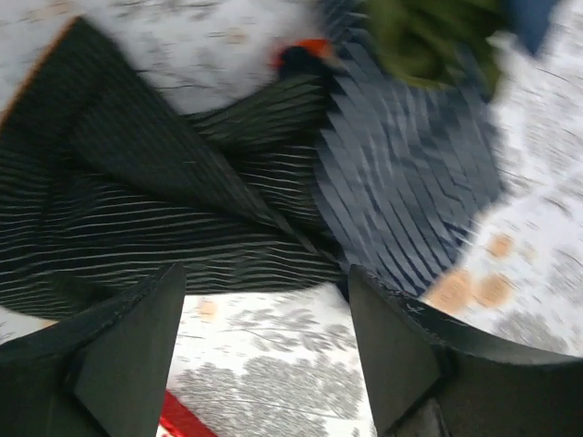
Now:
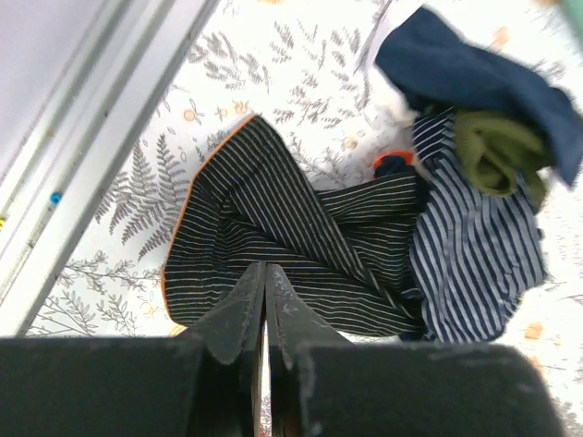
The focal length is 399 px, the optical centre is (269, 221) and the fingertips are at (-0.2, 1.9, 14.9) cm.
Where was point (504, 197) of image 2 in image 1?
[442, 87]
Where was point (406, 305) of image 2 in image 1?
[329, 249]
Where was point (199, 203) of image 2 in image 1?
[10, 159]
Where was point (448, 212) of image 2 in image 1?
[363, 123]
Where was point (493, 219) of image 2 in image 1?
[428, 123]
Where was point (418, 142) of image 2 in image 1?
[332, 21]
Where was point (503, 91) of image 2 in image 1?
out of view
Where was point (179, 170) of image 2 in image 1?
out of view
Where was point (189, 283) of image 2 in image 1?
out of view
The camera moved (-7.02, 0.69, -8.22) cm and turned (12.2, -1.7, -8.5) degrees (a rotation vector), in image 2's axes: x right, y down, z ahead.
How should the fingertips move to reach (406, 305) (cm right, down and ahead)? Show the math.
Same point in image 1: (329, 249)
Lens distortion: small
Corrected for the turn = (329, 249) rotated by (-12.2, 1.7, 8.5) degrees = (332, 347)
Parallax in x = 332 - 406 = -74 px
Pixels from centre = 332 - 269 = 63 px
Depth = (focal length * move right - pixels from centre * move ahead) / parallax = (399 * (-7.02) - 63 * (-8.22)) / (-74) = (-2800.98 - (-517.86)) / (-74) = -2283.12 / (-74) = 30.9 cm
Right of the camera = (x - centre x) * depth / focal length = (406 - 269) * 30.9 / 399 = 10.6 cm
Down from the camera = (y - centre y) * depth / focal length = (305 - 221) * 30.9 / 399 = 6.5 cm
From the fingertips = (right, down, depth) - fingertips = (10.6, 6.5, 30.9) - (-0.2, 1.9, 14.9) = (10.8, 4.6, 16.0) cm
Would the fingertips close on that exact spot? no
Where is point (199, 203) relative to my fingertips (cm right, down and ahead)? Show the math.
Same point in image 1: (10, 159)
Lens distortion: small
Corrected for the turn = (10, 159) rotated by (-12.2, 1.7, 8.5) degrees = (37, 209)
Parallax in x = 37 - 199 = -162 px
Pixels from centre = 37 - 269 = -232 px
Depth = (focal length * move right - pixels from centre * move ahead) / parallax = (399 * (-7.02) - (-232) * (-8.22)) / (-162) = (-2800.98 - 1907.04) / (-162) = -4708.02 / (-162) = 29.1 cm
Right of the camera = (x - centre x) * depth / focal length = (199 - 269) * 29.1 / 399 = -5.1 cm
Down from the camera = (y - centre y) * depth / focal length = (203 - 221) * 29.1 / 399 = -1.3 cm
From the fingertips = (right, down, depth) - fingertips = (-5.1, -1.3, 29.1) - (-0.2, 1.9, 14.9) = (-4.9, -3.2, 14.2) cm
Would the fingertips close on that exact spot? no
